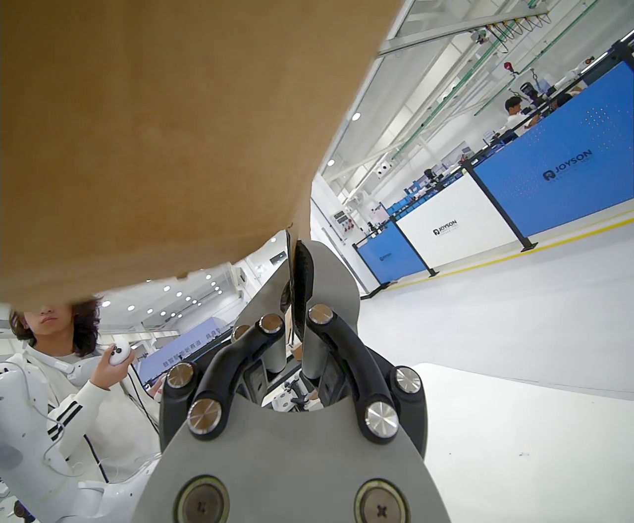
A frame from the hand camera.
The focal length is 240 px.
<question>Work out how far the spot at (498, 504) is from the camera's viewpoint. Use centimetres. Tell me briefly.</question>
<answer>In this image, the depth of the spot at (498, 504) is roughly 27.2 centimetres.</answer>
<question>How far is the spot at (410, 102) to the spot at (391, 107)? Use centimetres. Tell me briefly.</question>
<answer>Between the spot at (410, 102) and the spot at (391, 107), the distance is 53.1 centimetres.</answer>
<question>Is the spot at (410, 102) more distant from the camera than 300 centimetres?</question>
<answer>Yes.</answer>
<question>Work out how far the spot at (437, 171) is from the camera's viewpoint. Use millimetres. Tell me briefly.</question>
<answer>The spot at (437, 171) appears at a camera distance of 4661 millimetres.</answer>
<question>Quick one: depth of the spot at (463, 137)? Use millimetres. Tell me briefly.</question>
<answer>The estimated depth of the spot at (463, 137) from the camera is 4219 millimetres.</answer>
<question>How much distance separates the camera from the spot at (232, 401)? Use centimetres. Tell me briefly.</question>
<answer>The spot at (232, 401) appears at a camera distance of 6.5 centimetres.</answer>
